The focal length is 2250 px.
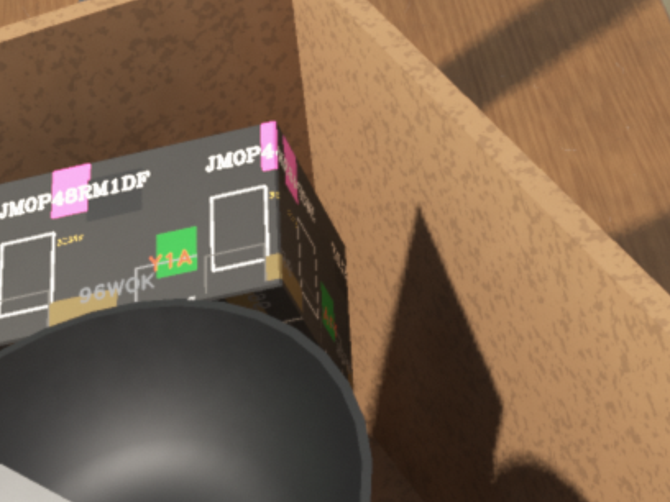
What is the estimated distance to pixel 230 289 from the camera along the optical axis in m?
0.713

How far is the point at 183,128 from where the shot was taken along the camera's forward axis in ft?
2.815

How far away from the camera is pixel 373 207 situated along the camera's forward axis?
33.19 inches

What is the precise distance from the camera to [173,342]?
0.710m

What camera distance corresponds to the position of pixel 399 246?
830 mm

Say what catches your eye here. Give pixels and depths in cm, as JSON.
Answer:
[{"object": "bowl", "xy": [179, 479], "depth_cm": 70.7}]
